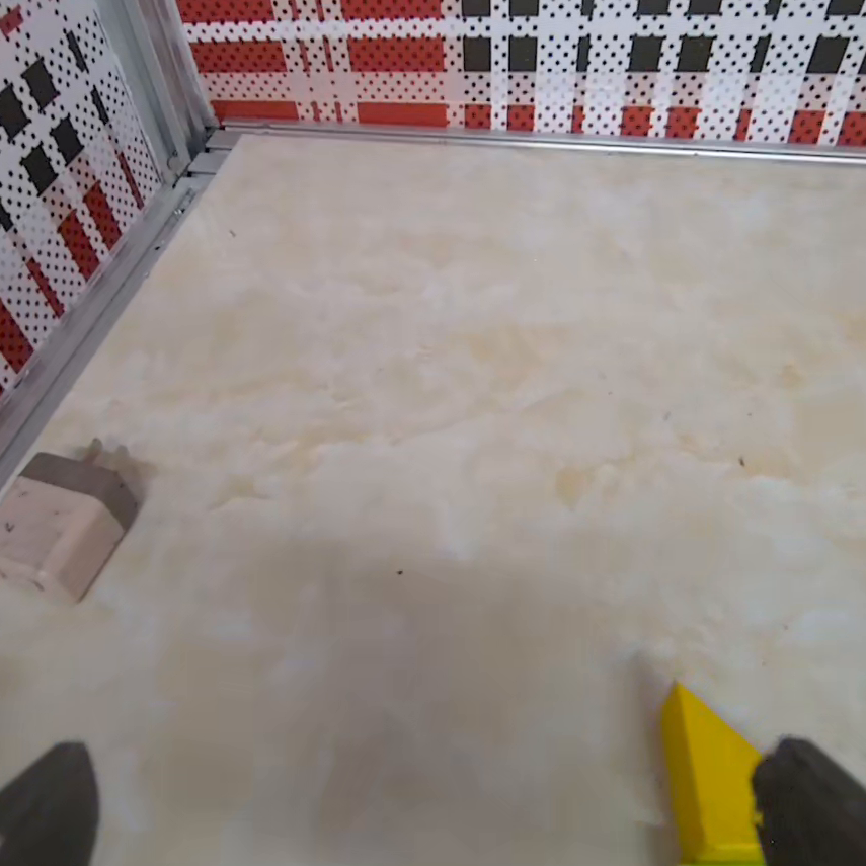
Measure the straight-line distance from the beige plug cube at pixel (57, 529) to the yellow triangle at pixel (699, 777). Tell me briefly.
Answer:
Just about 228 millimeters.
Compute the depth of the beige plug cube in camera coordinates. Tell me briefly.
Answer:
Depth: 255 millimeters.
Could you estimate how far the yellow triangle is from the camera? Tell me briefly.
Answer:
It's about 186 millimeters away.
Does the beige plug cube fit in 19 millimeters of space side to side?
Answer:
No.
